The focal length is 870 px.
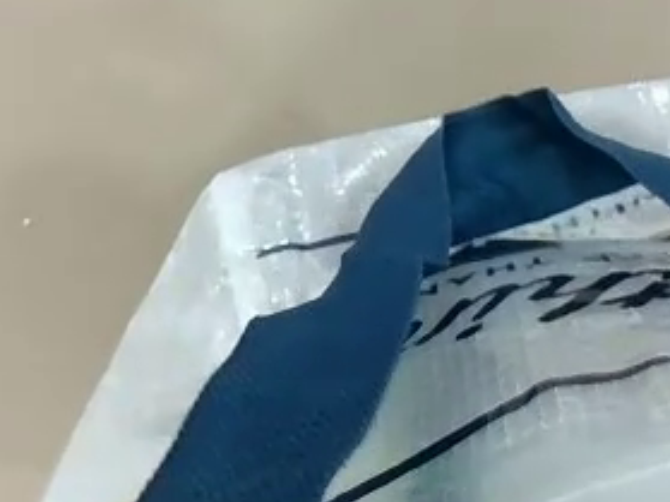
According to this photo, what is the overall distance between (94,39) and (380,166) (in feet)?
0.391

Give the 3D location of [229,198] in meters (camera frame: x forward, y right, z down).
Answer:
(0.309, -0.038, -0.019)

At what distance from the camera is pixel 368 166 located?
29.8cm

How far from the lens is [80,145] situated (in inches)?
12.73

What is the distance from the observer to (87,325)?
343 mm

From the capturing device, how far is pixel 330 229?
302mm

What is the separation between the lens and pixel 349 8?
0.307 metres

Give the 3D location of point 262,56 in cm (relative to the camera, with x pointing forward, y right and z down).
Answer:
(31.2, -2.7, -7.2)

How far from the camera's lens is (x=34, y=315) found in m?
0.343

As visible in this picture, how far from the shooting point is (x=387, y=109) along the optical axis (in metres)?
0.316

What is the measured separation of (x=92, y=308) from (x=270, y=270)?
0.084 meters

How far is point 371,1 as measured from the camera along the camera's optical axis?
1.004 ft

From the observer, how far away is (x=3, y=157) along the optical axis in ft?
1.067

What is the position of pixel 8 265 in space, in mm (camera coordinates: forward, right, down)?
(337, -134, 5)
